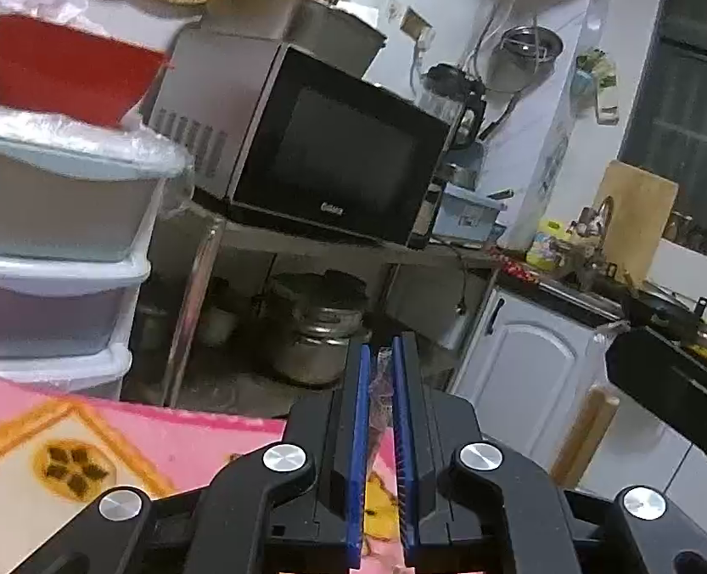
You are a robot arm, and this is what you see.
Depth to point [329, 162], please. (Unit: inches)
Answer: 33.8 inches
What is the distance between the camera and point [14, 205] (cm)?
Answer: 53.1 centimetres
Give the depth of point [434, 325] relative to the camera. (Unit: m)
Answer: 1.855 metres
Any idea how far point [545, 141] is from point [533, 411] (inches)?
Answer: 40.6 inches
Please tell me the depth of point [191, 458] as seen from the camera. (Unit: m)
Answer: 0.560 metres
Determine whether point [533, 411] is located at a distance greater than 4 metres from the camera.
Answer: no
